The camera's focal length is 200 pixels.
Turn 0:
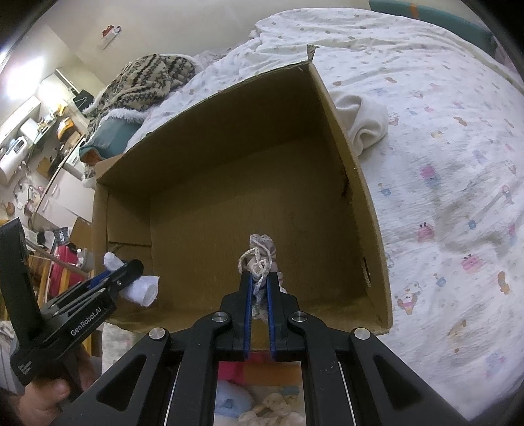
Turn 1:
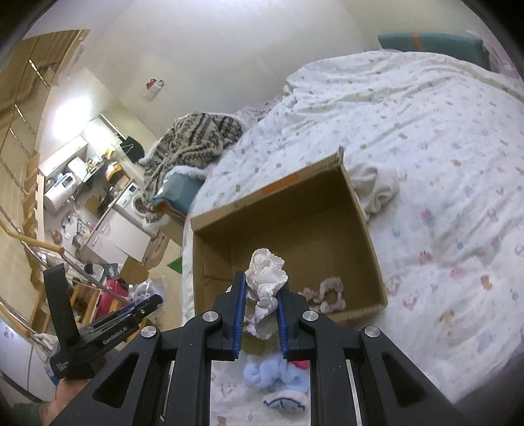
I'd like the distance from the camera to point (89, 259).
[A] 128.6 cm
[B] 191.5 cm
B
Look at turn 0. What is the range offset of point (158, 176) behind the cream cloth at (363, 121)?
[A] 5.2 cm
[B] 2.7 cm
A
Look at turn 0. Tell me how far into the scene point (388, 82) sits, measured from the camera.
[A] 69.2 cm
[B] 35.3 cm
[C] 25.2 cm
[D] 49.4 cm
C
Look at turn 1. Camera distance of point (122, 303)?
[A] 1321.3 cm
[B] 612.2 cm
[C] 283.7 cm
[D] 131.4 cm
D
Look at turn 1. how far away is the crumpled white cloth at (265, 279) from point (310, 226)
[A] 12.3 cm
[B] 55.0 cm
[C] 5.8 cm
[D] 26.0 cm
D
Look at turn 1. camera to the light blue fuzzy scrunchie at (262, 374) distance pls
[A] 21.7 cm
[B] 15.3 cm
A
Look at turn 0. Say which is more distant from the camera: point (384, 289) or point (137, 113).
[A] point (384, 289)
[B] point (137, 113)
B
